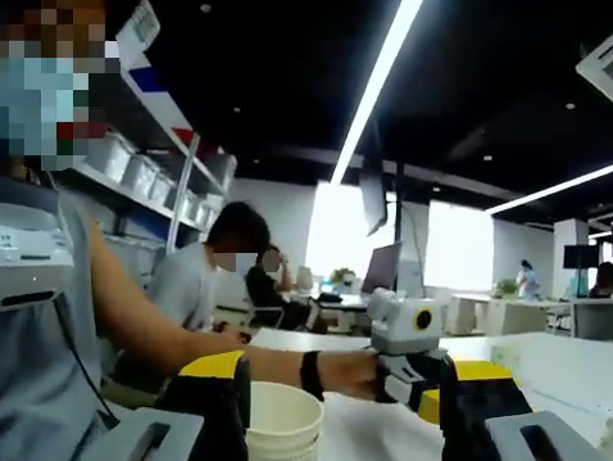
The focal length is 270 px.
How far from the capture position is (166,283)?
88.2 cm

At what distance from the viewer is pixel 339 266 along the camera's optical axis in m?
4.891

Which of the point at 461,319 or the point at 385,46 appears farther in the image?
the point at 461,319

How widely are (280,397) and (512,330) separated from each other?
3.963 metres

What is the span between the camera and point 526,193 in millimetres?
3840

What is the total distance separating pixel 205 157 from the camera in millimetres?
3543

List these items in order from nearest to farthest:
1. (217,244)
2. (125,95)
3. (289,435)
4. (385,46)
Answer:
(289,435) → (217,244) → (125,95) → (385,46)

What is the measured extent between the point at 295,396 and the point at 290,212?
16.307 ft

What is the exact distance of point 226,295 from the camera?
184.42 inches

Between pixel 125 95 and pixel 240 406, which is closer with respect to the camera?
pixel 240 406

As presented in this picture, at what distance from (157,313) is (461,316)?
187.03 inches

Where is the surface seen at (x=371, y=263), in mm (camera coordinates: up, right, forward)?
(-155, 300, 1234)

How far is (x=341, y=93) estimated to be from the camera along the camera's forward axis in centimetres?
271.3

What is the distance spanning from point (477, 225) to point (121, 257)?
5.909 metres

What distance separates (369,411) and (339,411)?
47mm

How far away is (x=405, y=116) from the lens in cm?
291.7

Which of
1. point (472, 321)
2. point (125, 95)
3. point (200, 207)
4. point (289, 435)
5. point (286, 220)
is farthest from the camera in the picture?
point (286, 220)

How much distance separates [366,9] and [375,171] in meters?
1.600

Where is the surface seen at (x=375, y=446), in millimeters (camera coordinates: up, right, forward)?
(-253, 71, 237)

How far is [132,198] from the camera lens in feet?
4.862

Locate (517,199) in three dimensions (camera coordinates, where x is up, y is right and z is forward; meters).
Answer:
(0.597, 3.838, 3.877)

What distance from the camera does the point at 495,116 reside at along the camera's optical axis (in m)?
2.371
